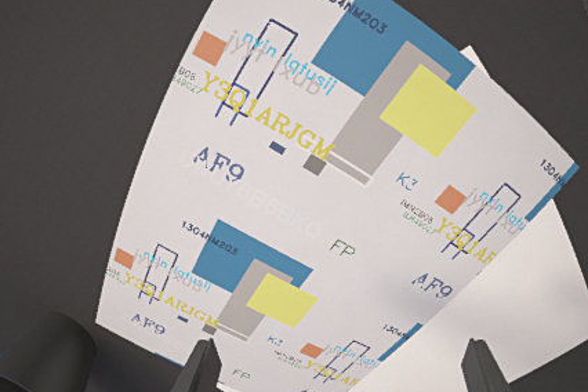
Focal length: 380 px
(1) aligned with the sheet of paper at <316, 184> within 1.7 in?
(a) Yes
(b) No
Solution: (a) Yes
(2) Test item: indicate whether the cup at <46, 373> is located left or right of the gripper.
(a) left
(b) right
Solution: (a) left
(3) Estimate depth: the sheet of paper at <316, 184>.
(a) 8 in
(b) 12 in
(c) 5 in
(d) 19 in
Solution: (a) 8 in
